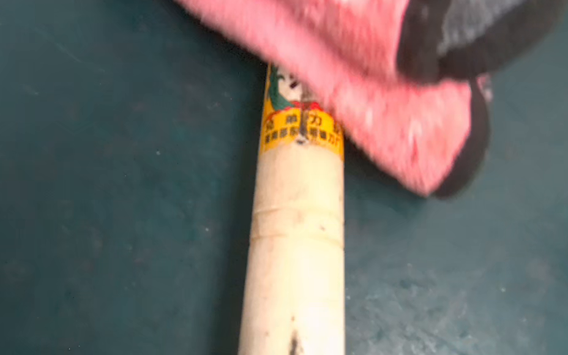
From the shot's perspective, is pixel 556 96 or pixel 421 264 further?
pixel 556 96

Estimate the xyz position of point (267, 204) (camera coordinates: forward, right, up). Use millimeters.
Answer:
(95, -4, -6)

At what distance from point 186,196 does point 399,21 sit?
67mm

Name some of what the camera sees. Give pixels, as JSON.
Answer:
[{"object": "orange-yellow label band", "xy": [301, 130]}]

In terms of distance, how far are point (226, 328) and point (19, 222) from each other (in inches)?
2.24

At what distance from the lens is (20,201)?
104 millimetres

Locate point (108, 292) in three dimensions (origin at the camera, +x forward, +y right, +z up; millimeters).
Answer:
(99, -43, -27)

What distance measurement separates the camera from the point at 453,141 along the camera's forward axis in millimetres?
103

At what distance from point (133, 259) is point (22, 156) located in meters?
0.039

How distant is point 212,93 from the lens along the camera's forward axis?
0.415 feet

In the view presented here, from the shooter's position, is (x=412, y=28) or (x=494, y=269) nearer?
(x=412, y=28)

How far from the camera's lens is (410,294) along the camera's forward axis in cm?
11.4

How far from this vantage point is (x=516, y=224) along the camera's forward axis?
5.11 inches

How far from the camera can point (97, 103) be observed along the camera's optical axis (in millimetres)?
118

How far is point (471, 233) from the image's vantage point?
12.5 centimetres

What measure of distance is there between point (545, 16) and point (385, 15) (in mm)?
29

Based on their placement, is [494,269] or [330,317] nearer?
[330,317]

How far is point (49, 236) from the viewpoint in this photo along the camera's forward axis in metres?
0.102
